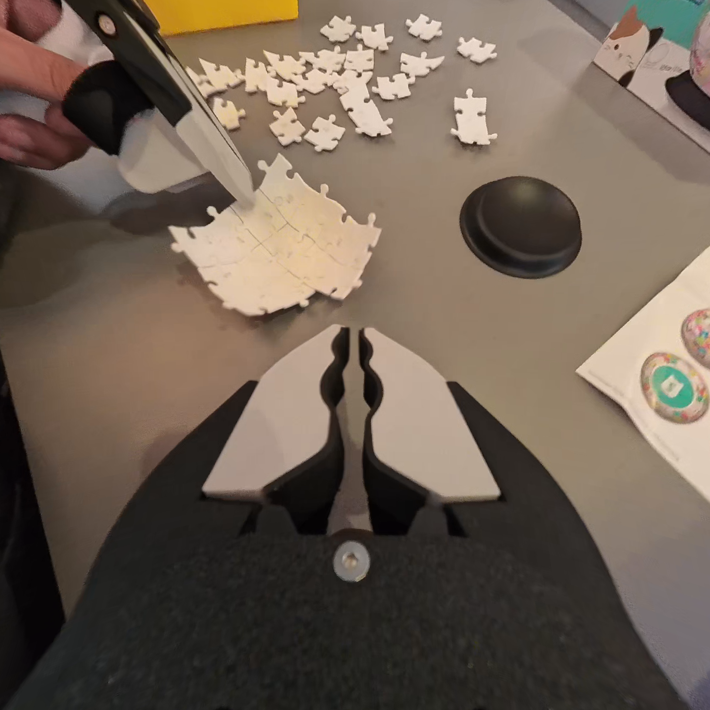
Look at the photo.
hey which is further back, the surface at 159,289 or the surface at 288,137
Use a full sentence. Checking the surface at 159,289 against the surface at 288,137, the farther from the camera turns out to be the surface at 288,137.
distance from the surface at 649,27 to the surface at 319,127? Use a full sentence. The estimated distance from the surface at 319,127 to the surface at 649,27 is 0.287 m.
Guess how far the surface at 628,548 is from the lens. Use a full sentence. The range from the camera to the surface at 628,548 is 0.163 m.
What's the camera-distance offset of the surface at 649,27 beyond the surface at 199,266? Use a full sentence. Compared with the surface at 199,266, the surface at 649,27 is farther from the lens by 0.063 m.
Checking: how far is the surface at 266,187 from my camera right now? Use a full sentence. The distance from the camera to the surface at 266,187 is 0.199 m.
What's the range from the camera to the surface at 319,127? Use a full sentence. From the viewpoint of this photo, the surface at 319,127 is 0.254 m away.
